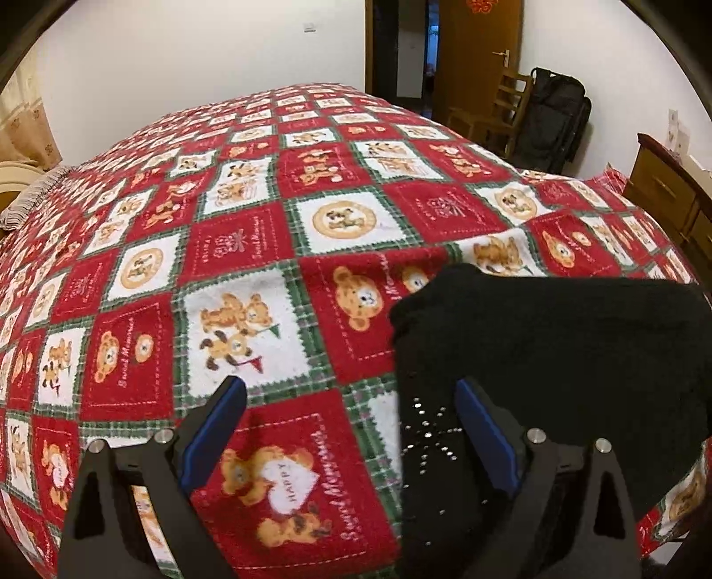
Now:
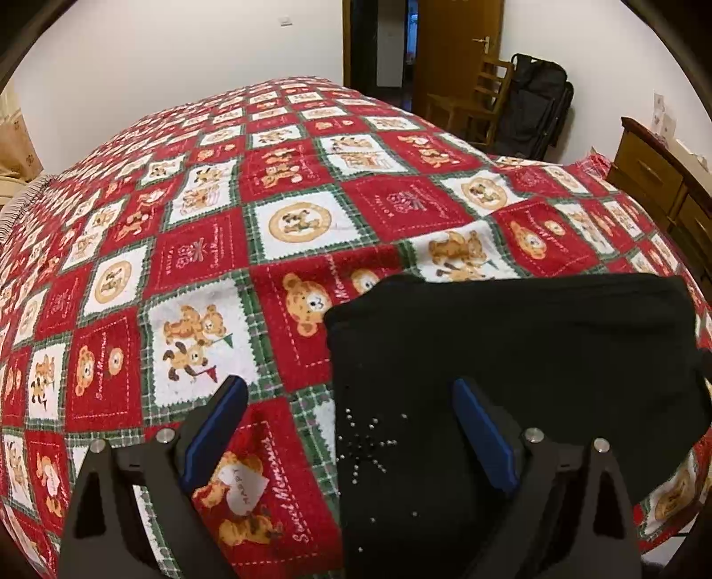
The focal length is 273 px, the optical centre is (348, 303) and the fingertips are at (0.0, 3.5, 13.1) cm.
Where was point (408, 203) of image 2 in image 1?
[448, 209]
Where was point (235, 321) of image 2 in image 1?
[283, 312]
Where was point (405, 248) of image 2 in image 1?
[453, 249]
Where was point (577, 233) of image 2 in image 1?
[601, 244]
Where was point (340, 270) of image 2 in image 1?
[391, 267]
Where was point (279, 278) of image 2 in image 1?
[329, 271]
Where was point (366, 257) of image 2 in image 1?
[416, 256]
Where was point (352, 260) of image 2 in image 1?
[403, 257]
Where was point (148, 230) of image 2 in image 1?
[181, 220]
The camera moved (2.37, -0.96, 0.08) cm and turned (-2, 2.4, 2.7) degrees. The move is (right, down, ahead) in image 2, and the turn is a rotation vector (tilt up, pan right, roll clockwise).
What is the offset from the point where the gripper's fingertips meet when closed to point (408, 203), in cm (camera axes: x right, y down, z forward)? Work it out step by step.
Same point in image 1: (448, 209)
Lens distortion: too large to triangulate
Depth ≈ 22.6 cm
Right of the camera ≈ 5.3 cm
Down from the camera ≈ -8.8 cm
From the fingertips = (right, down, depth) - fingertips = (5.3, -8.8, 22.6) - (0.0, 3.5, 13.1) = (5.3, -12.3, 9.5) cm
Between the fingers? no
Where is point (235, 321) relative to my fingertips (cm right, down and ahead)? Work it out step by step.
Same point in image 1: (283, 312)
Lens distortion: too large to triangulate
Depth ≈ 15.8 cm
Right of the camera ≈ -6.9 cm
Down from the camera ≈ 1.1 cm
From the fingertips = (right, down, depth) - fingertips = (-6.9, 1.1, 15.8) - (0.0, 3.5, 13.1) = (-6.9, -2.4, 2.7) cm
Between the fingers? no
